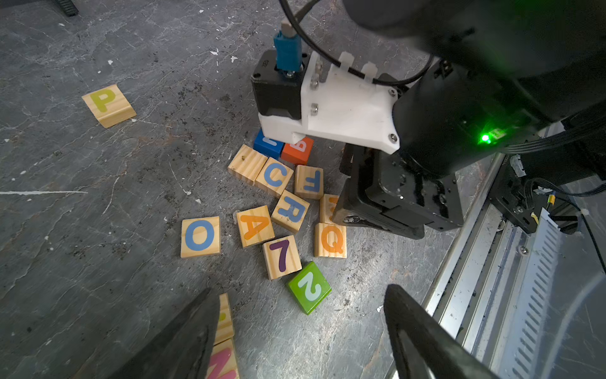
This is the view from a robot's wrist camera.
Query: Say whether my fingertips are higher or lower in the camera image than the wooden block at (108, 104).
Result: Lower.
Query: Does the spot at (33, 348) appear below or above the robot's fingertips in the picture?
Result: Below.
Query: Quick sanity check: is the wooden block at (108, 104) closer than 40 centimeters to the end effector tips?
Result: Yes.
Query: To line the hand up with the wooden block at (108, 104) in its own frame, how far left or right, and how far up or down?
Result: Left: 18.5 centimeters, up: 5.8 centimeters.
